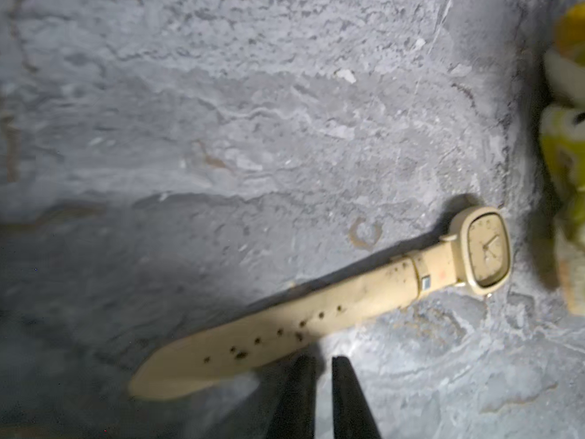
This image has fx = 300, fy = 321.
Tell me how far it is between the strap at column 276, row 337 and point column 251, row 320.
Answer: 1.0 centimetres
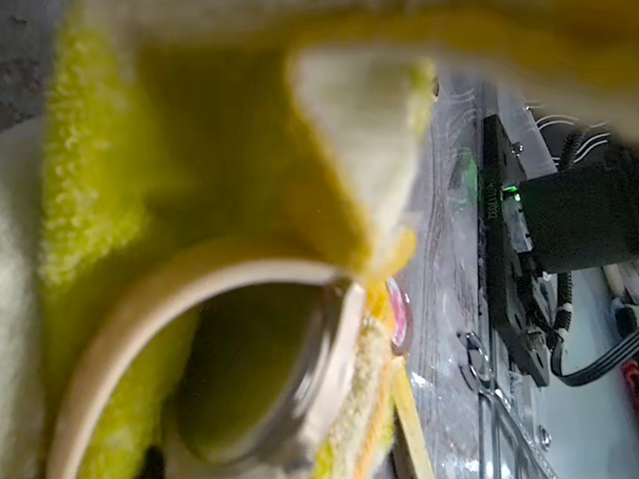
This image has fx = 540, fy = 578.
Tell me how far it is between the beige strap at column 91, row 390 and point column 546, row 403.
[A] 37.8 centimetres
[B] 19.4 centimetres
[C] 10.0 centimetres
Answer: A
